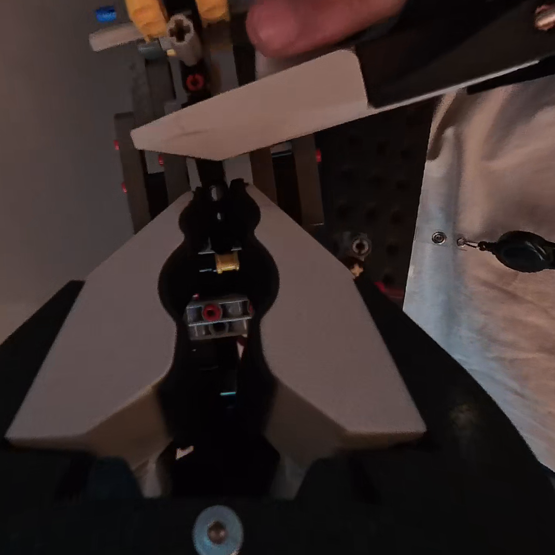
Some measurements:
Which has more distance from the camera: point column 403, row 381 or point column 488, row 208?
Point column 488, row 208.
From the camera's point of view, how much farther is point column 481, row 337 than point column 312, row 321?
0.258m.
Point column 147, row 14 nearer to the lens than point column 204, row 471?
Yep.
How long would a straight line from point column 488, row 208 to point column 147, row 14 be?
0.286m.
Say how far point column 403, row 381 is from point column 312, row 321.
0.020m.
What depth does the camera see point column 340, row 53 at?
0.093m.
